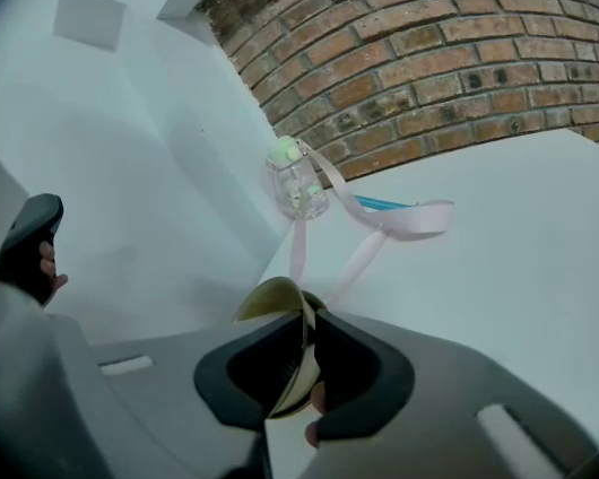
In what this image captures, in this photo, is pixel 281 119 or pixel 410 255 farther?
pixel 281 119

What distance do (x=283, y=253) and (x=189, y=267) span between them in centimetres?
25.5

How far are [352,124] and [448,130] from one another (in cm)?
23.1

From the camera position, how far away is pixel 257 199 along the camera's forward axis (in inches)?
14.99

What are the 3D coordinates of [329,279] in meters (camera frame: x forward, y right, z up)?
(0.230, 0.041, -0.056)

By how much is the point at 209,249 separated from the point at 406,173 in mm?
522

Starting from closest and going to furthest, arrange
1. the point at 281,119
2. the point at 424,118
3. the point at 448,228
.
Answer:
the point at 448,228 < the point at 424,118 < the point at 281,119

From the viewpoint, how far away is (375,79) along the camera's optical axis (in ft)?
0.841

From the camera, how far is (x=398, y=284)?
0.560ft

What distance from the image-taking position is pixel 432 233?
18.6cm

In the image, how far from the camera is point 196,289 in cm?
40.1

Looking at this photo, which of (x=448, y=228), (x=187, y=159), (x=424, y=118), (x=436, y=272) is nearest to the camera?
(x=436, y=272)

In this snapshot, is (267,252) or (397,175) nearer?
(397,175)

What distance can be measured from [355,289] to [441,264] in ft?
0.340

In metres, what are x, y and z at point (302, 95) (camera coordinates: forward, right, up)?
(0.333, 0.002, 0.348)

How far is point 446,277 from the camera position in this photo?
0.141 m

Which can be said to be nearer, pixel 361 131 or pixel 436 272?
pixel 436 272

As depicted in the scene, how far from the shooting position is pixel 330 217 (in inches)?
13.77

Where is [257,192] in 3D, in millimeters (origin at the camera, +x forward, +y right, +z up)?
(382, -99, 108)

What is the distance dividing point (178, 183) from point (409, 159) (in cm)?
58.8

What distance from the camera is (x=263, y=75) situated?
32.1 centimetres

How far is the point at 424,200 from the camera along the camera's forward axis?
9.31 inches

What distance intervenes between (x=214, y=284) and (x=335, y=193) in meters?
0.402
